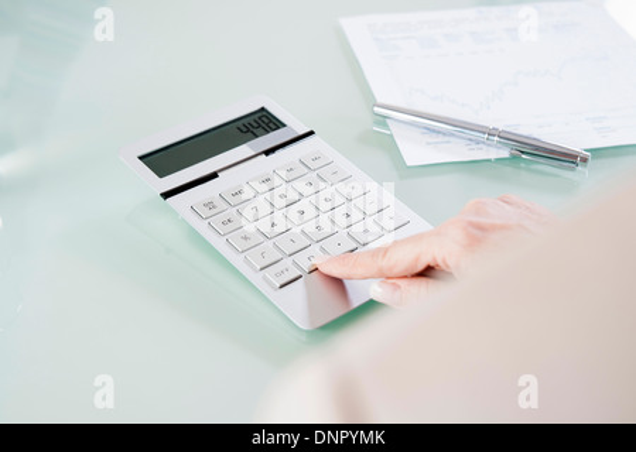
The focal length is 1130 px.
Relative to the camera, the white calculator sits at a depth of 624 millimeters.
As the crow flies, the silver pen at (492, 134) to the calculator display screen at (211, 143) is 168 millimeters.
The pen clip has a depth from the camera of 672 millimeters.
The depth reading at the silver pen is 677 millimeters.
